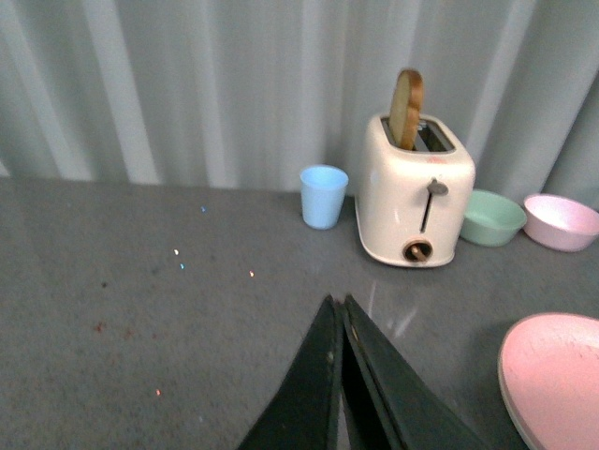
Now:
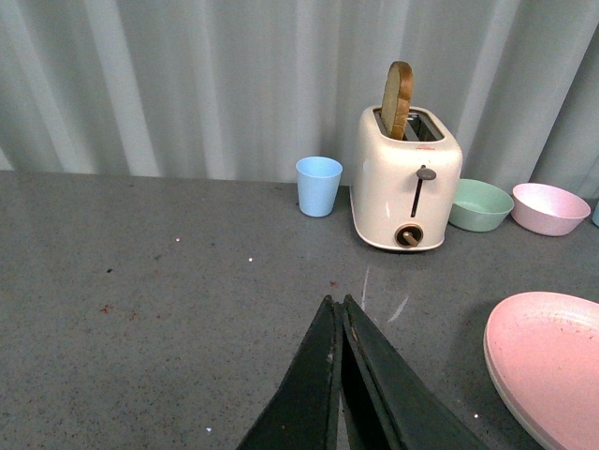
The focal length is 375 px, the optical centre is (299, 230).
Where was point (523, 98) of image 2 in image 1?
[536, 108]
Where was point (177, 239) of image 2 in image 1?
[176, 251]
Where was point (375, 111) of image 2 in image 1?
[383, 120]
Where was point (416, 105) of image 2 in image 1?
[426, 114]
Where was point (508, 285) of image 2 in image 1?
[522, 305]
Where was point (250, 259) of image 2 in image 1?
[251, 273]
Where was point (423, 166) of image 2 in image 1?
[434, 179]
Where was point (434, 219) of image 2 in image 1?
[445, 235]
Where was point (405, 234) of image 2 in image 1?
[414, 250]
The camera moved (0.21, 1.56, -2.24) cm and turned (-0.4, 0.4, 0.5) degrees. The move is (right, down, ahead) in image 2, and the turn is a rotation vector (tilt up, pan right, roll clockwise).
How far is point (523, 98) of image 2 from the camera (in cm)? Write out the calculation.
Same point in image 1: (536, 108)
Lens distortion: small
Without the rotation = (536, 108) rotated by (0.4, -0.4, -0.5) degrees = (532, 104)
Disparity in x = 532 − 523 = 9 px, too small to triangulate
Depth by eye ≈ 63.5 cm
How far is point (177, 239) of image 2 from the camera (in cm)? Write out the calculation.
Same point in image 1: (176, 251)
Lens distortion: small
Without the rotation = (176, 251) rotated by (0.4, -0.4, -0.5) degrees = (173, 250)
Disparity in y = 250 − 239 = 11 px
Pixels from centre = 250 − 230 = 20 px
Depth = (focal length × move down − pixels from centre × move ahead) ÷ disparity = (375 × 1.56 − 20 × (-2.24)) ÷ 11 = (585 − (-44.8)) ÷ 11 = 629.8 ÷ 11 = 57.3 cm
